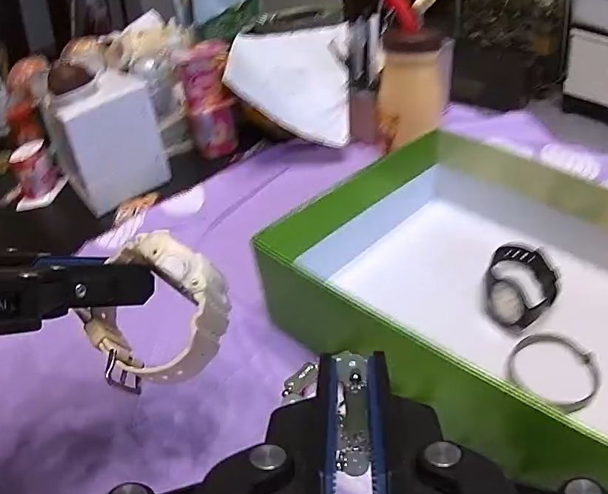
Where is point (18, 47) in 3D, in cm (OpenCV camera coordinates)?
(-335.8, -226.5, 413.6)

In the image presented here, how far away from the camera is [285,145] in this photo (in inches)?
20.46

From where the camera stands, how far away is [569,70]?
150.0 cm

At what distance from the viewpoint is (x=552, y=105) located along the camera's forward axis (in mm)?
1696

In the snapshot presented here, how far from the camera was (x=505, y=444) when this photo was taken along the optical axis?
0.610 feet

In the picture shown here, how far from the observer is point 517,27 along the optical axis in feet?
5.46

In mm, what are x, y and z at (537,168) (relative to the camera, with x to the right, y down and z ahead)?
(178, -62, 316)

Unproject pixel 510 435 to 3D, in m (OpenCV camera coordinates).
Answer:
(0.092, 0.087, 0.180)

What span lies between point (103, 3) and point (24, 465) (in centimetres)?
451.3

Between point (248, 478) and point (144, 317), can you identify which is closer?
point (248, 478)

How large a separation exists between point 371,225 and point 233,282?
11.6cm

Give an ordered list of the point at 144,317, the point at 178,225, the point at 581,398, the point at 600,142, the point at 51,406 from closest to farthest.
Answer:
the point at 581,398
the point at 51,406
the point at 144,317
the point at 178,225
the point at 600,142

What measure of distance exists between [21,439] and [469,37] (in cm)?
210.6

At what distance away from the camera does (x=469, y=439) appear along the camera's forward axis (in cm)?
20.6

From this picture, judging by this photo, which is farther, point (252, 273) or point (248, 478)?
point (252, 273)

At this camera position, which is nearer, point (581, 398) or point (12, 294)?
point (12, 294)

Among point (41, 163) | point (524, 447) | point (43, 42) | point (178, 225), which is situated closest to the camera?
point (524, 447)

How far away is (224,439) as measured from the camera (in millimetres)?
245

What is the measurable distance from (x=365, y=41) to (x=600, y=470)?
0.50m

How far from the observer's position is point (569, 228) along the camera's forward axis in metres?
0.32

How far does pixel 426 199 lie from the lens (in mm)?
401

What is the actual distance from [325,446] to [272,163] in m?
0.44

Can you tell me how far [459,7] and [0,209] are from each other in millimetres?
3810
